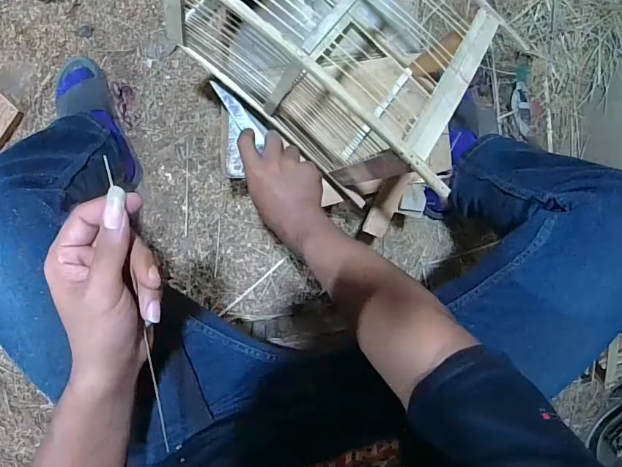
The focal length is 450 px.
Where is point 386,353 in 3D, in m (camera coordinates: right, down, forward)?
(0.073, 0.108, 0.402)

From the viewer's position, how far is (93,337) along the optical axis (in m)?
0.264

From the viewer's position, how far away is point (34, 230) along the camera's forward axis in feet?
1.123

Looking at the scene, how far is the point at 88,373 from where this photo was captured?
0.275m

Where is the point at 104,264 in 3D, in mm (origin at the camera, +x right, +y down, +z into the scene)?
(-128, 21, 262)

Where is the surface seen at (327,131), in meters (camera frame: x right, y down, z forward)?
(0.024, -0.131, 0.582)

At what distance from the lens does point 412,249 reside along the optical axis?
2.943ft

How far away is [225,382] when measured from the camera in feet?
1.503

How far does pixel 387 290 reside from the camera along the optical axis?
41.2cm

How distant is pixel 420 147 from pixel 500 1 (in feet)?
2.273

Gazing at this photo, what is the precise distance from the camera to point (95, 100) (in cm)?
73.6

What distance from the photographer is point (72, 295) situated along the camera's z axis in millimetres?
261

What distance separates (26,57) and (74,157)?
44.3 cm

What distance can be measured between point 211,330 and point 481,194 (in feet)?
1.416

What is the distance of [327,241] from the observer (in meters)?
0.497

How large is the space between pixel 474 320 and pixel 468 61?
259 mm
